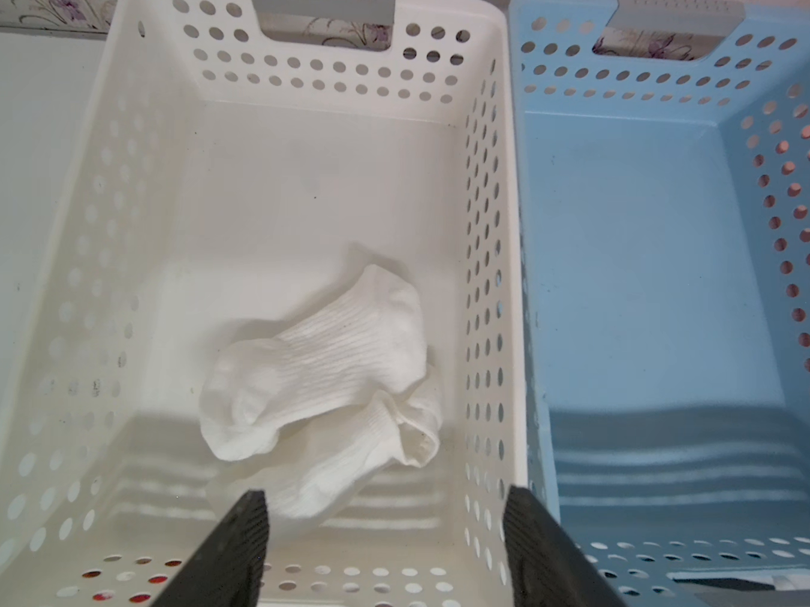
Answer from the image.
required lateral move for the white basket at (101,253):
left
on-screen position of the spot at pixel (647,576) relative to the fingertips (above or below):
below
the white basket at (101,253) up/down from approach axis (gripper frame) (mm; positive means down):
-9
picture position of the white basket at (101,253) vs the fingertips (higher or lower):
higher
